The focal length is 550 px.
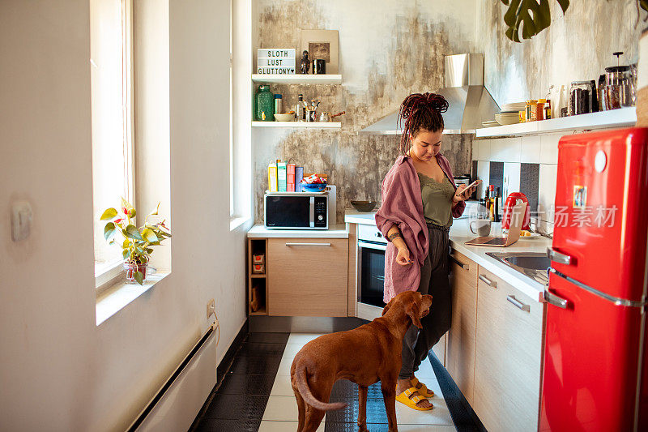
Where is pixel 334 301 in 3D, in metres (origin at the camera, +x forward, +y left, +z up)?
(3.89, -0.07, -0.60)

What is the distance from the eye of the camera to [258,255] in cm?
390

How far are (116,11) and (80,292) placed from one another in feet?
3.79

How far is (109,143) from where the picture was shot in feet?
6.66

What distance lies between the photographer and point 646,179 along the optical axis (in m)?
1.32

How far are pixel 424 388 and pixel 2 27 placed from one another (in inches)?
98.0

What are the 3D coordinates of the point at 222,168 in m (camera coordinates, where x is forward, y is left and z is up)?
(3.21, 0.59, 0.27)

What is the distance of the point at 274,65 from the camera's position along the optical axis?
13.5ft

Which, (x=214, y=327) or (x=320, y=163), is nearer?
(x=214, y=327)

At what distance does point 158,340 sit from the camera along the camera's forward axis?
2096 millimetres

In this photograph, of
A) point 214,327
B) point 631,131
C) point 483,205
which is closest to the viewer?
point 631,131

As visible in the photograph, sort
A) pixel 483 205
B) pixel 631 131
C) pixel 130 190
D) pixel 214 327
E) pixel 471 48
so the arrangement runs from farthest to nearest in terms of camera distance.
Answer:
pixel 471 48 → pixel 483 205 → pixel 214 327 → pixel 130 190 → pixel 631 131

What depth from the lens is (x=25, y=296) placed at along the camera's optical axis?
4.01 ft

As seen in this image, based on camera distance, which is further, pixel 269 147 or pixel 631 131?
pixel 269 147

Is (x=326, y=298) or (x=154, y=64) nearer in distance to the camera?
(x=154, y=64)

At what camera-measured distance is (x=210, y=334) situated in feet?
8.82

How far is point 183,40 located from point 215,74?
0.63 metres

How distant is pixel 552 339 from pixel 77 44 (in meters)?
1.61

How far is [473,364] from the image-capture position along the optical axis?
2525 mm

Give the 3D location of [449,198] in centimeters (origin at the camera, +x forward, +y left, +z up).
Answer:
(279, -63, 9)

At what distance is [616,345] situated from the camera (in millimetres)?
1401

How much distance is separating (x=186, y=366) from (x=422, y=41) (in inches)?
123

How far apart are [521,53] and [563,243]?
1962 millimetres
